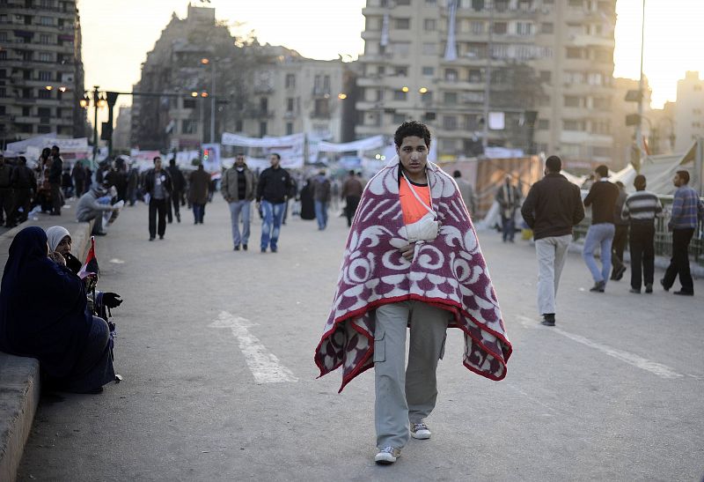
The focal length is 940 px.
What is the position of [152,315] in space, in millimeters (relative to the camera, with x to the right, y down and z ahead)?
(-2078, 780, 9773)

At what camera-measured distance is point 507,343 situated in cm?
514

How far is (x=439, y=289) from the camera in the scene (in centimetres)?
487

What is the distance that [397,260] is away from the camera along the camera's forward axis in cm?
495

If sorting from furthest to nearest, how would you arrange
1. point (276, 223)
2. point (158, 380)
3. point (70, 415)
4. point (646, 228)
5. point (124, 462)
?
point (276, 223)
point (646, 228)
point (158, 380)
point (70, 415)
point (124, 462)

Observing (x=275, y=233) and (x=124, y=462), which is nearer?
(x=124, y=462)

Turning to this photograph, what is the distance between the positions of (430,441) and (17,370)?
7.97 feet

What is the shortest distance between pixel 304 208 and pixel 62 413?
84.2 feet

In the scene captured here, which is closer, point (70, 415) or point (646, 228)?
point (70, 415)

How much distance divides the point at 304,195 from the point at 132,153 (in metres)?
38.8

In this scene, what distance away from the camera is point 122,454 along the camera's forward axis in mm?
4934

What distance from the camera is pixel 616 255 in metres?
16.2

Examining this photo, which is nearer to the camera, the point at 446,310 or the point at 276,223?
the point at 446,310

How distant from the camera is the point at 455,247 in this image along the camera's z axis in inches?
198

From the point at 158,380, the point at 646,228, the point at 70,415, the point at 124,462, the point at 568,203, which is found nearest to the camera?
the point at 124,462

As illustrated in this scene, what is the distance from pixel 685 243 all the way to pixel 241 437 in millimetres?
10643

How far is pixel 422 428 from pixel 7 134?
13209mm

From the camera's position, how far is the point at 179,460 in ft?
15.8

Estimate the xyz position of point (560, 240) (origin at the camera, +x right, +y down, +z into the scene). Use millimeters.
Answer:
(2248, -10, 10125)

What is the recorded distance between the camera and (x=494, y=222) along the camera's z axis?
3031 centimetres

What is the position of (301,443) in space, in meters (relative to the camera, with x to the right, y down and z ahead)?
(-0.28, 1.11, 5.15)

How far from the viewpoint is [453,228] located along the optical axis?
504cm

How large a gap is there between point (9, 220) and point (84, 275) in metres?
18.0
